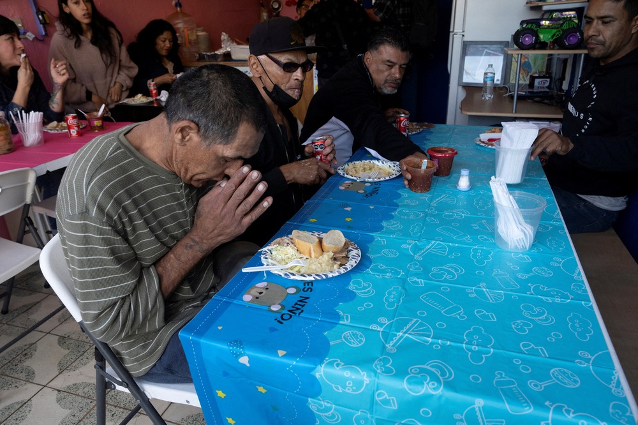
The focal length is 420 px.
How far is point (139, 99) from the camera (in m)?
4.113
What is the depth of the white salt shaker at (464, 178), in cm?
174.1
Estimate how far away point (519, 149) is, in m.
1.729
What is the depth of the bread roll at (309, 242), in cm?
121.3
